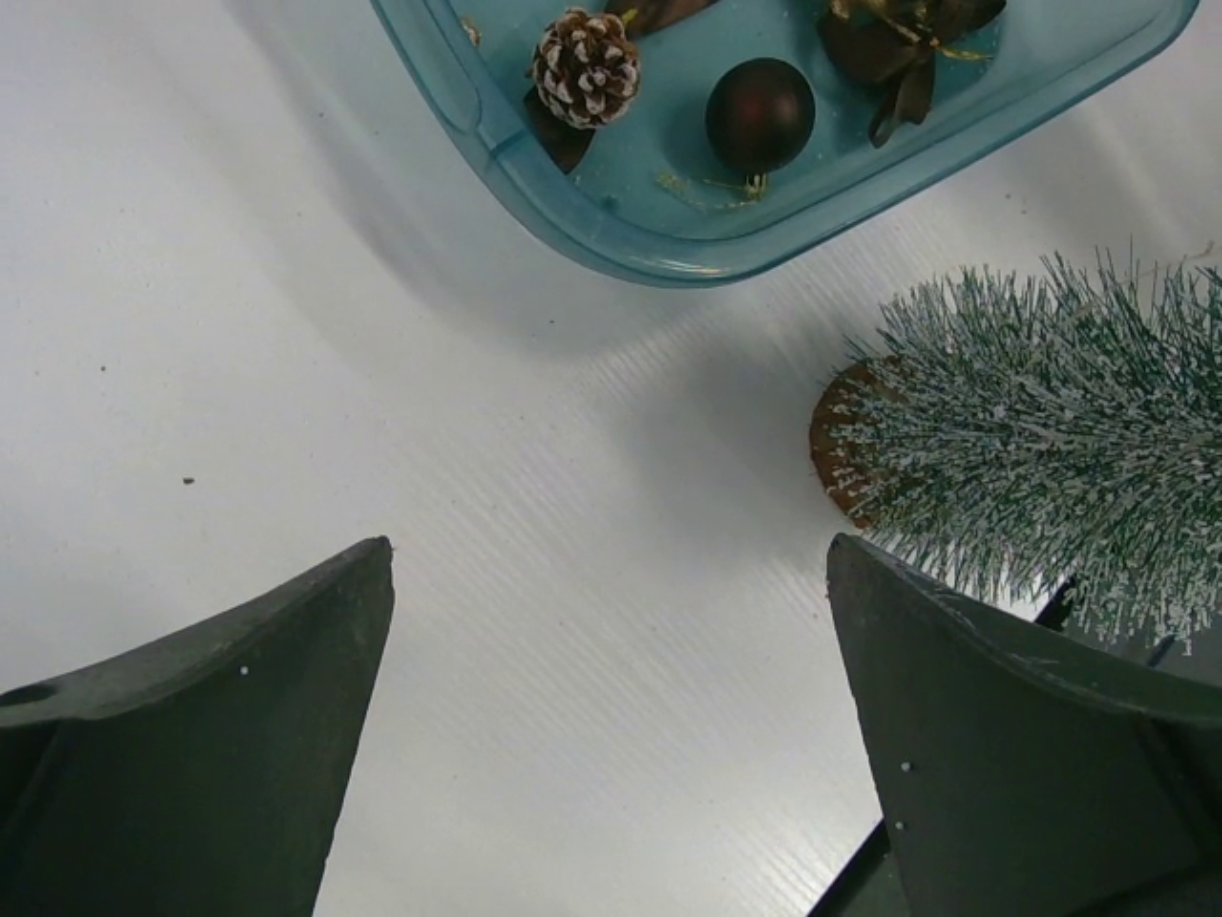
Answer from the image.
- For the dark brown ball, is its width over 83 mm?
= no
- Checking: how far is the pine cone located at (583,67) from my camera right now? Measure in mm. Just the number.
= 297
